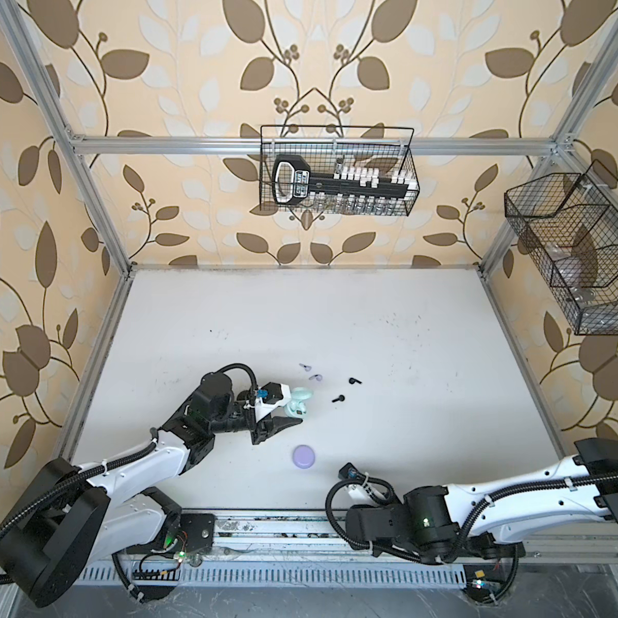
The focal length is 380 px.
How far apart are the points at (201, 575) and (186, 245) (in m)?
0.857
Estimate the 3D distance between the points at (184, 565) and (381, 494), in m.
0.396
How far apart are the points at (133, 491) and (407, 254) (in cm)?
102.1
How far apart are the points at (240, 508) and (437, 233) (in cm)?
92.3
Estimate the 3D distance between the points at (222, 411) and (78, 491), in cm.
25.8
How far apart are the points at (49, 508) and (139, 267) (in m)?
0.885
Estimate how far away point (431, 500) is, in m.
0.548
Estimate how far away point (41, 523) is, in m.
0.445
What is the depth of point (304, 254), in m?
1.227
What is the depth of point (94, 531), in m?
0.436
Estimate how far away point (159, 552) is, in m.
0.722
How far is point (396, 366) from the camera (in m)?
0.999
